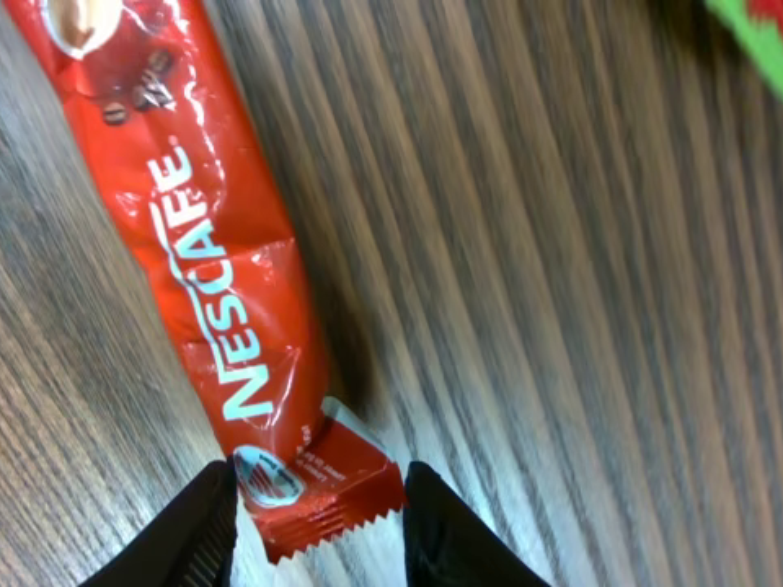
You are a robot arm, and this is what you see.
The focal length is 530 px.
Which side of the fingers is the packet @ x=126, y=51 on, and how far over, in cm? Answer: 2.8 left
How far should the end effector advance along its axis to be level with the packet @ x=126, y=51, in cm? Leave out the unit. Answer: 1.3
My camera shows the packet @ x=126, y=51; should I move up or down in this frame to point straight at it? Answer: up
